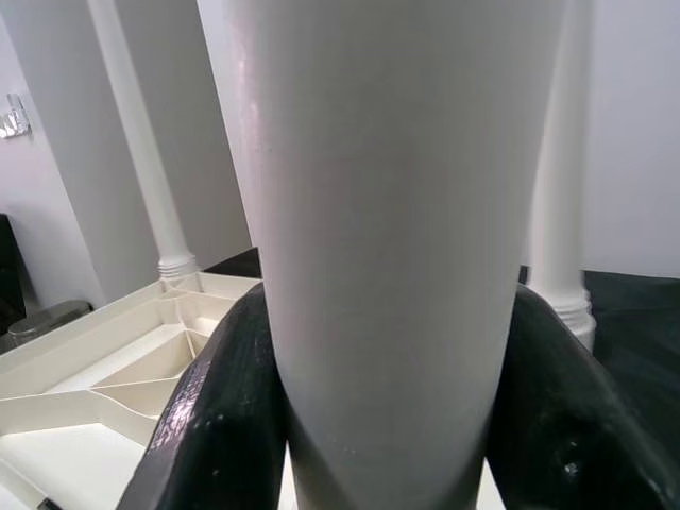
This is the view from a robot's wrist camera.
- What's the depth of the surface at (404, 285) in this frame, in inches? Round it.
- 2 inches.
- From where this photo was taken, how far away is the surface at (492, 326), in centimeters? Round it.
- 6 centimeters.
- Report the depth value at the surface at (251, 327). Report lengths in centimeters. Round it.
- 7 centimeters.
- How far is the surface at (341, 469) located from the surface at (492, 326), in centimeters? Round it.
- 3 centimeters.
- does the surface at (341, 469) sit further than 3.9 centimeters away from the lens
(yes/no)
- Yes.
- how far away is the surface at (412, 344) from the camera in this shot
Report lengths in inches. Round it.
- 2 inches.
